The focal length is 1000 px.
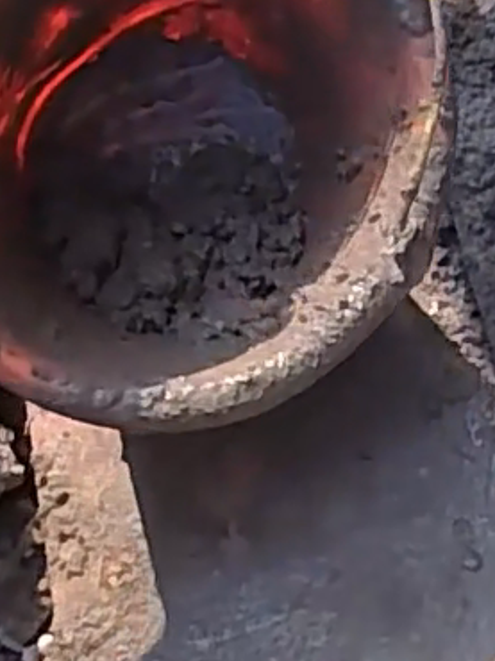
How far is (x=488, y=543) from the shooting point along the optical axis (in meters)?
0.622

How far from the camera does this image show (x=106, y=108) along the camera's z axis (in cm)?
69.1

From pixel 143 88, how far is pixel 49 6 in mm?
136

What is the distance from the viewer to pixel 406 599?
24.30 inches

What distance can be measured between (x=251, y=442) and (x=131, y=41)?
0.927 ft

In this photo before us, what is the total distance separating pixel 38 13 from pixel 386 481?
35.2 centimetres

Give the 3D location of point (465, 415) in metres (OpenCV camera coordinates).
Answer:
(0.142, 0.055, 0.651)

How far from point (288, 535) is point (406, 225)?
230 mm

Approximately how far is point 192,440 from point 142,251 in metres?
0.128

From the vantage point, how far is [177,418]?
0.518m

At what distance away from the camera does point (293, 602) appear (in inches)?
24.63

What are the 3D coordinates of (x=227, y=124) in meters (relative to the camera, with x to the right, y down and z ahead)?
(-0.014, -0.146, 0.703)

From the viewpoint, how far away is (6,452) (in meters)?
0.756

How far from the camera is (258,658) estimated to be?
617mm

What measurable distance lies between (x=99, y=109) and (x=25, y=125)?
0.201ft

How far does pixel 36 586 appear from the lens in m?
0.748

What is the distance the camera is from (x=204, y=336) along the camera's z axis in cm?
59.2

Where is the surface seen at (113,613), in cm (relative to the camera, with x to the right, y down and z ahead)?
(-8.0, 17.0, 63.8)
